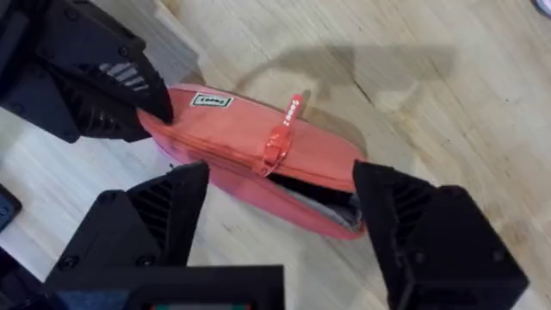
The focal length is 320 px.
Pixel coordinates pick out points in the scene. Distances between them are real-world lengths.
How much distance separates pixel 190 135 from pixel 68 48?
0.318ft

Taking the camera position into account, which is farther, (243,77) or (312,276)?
(312,276)

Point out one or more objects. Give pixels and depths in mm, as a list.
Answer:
- slider (275, 151): 243 mm

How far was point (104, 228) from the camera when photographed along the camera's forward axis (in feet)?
0.402

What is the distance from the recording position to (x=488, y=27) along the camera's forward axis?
0.289 meters

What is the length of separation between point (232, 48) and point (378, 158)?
0.185 meters

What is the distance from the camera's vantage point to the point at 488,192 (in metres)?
0.328

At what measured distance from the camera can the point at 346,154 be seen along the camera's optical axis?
0.882 feet

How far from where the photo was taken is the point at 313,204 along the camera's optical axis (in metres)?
0.267

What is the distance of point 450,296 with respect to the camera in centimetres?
10.2

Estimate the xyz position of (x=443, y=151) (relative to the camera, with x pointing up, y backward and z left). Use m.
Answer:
(-0.001, -0.321, -0.167)

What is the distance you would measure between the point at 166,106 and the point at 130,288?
0.575 ft

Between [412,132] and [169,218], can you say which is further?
[412,132]

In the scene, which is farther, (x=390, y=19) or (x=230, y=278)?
(x=390, y=19)

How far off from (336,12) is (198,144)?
0.583 feet

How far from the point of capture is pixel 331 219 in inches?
10.62

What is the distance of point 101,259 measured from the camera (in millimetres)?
109

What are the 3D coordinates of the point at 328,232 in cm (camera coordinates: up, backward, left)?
(-7.1, -27.3, -4.3)
